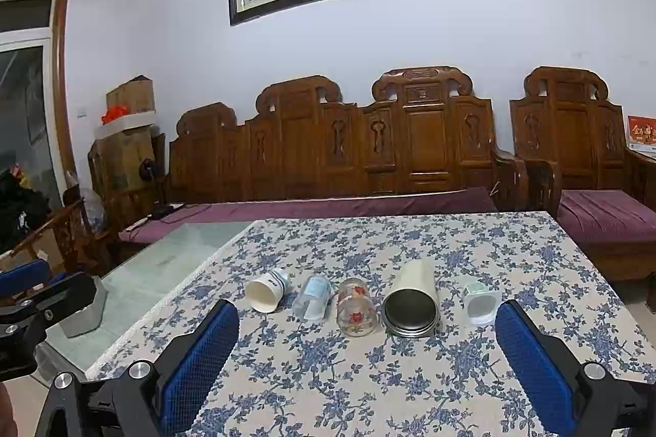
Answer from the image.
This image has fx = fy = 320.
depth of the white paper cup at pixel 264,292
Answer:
22 inches
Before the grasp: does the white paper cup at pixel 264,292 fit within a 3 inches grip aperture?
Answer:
Yes
